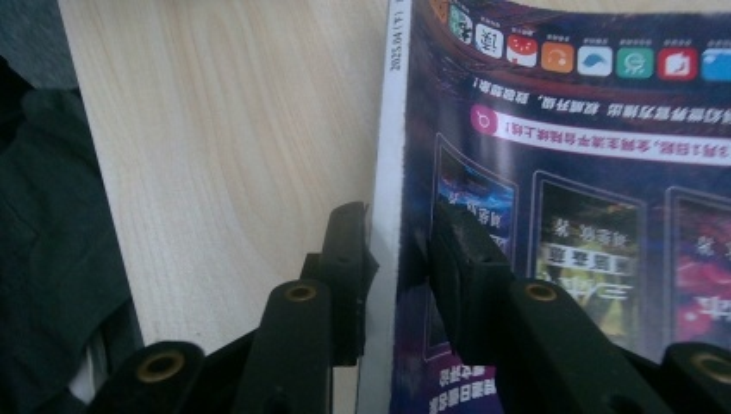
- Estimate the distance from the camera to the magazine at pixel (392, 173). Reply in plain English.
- The depth of the magazine at pixel (392, 173) is 8.9 centimetres.
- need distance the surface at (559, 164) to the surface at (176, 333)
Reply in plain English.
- The surface at (559, 164) and the surface at (176, 333) sit about 16.2 centimetres from each other.
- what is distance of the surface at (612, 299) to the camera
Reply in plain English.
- The range from the camera to the surface at (612, 299) is 13.0 centimetres.
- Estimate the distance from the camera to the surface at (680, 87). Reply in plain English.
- In camera coordinates, the surface at (680, 87) has a depth of 15.0 centimetres.
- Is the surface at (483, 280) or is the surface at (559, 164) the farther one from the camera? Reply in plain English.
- Of the surface at (483, 280) and the surface at (559, 164), the one farther from the camera is the surface at (559, 164).
